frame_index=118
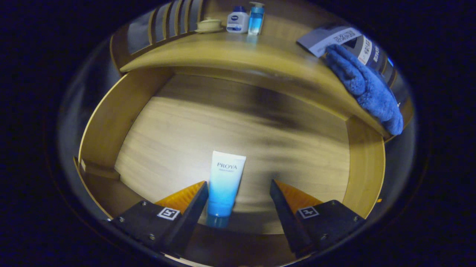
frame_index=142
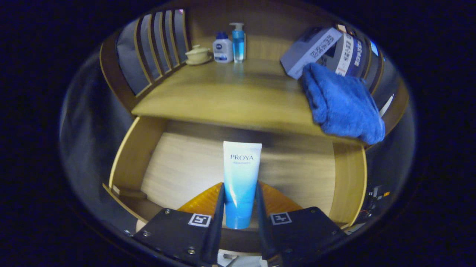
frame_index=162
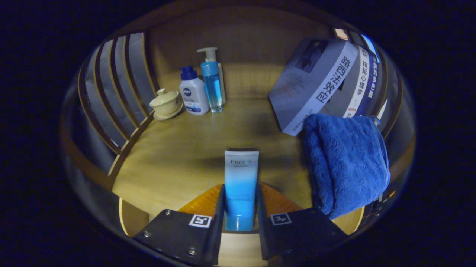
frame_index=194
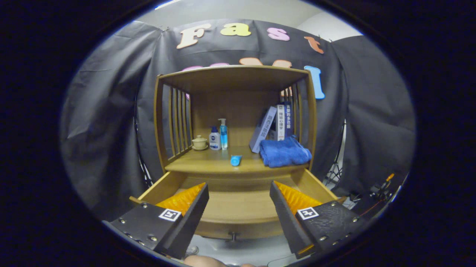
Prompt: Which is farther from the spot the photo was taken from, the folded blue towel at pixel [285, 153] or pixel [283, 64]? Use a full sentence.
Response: Of the two, the folded blue towel at pixel [285, 153] and pixel [283, 64], the farther is pixel [283, 64].

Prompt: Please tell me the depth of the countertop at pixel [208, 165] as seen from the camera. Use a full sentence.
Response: In camera coordinates, the countertop at pixel [208, 165] has a depth of 16.9 inches.

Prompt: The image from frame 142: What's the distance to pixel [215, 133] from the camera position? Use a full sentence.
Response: The camera depth at pixel [215, 133] is 11.0 inches.

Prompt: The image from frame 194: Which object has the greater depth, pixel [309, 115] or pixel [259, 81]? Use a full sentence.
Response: Between pixel [309, 115] and pixel [259, 81], the object deeper in the scene is pixel [259, 81].

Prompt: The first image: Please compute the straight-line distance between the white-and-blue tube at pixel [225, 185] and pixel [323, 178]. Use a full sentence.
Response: Between the white-and-blue tube at pixel [225, 185] and pixel [323, 178], the distance is 6.4 inches.

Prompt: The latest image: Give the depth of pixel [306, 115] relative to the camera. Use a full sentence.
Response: Judging by eye, pixel [306, 115] is 28.8 inches from the camera.

